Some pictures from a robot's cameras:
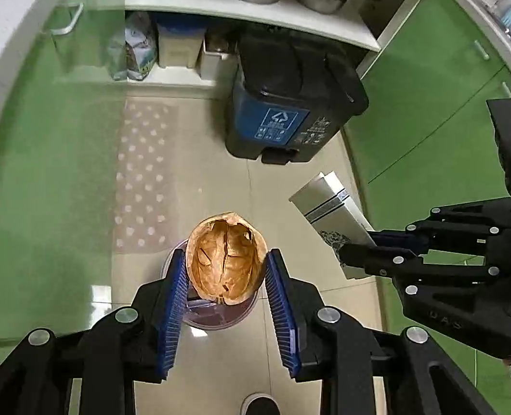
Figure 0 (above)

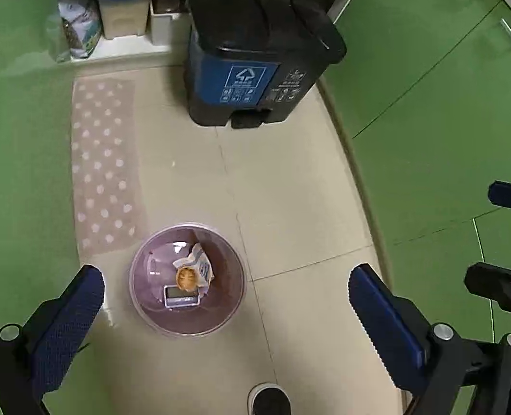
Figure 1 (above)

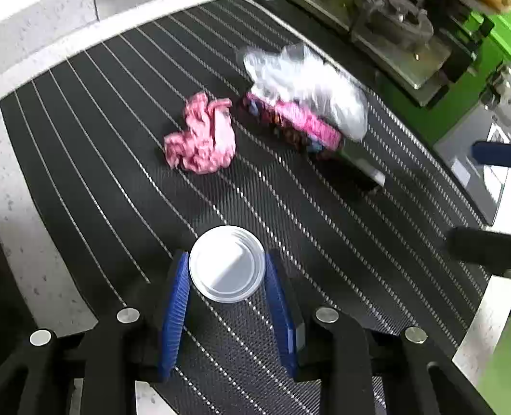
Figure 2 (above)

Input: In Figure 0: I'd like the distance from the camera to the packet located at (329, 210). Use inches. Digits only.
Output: 7.9
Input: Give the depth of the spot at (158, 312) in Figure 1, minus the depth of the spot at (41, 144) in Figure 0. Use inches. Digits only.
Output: 13.5
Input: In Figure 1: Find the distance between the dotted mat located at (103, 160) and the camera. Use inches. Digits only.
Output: 30.7
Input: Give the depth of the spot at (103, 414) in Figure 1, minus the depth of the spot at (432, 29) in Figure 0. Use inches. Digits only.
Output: -7.7
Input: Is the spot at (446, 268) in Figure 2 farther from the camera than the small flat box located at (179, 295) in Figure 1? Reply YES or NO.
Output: NO
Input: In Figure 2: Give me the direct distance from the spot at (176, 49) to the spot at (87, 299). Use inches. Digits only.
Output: 9.0
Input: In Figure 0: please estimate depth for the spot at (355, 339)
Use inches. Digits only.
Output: 2.7
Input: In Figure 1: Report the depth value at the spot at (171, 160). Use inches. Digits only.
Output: 33.4
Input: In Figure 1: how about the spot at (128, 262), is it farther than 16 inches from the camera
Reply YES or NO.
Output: YES
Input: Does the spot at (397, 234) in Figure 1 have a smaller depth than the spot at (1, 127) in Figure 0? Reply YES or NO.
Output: NO
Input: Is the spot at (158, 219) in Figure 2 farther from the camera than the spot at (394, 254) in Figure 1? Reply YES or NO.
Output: NO
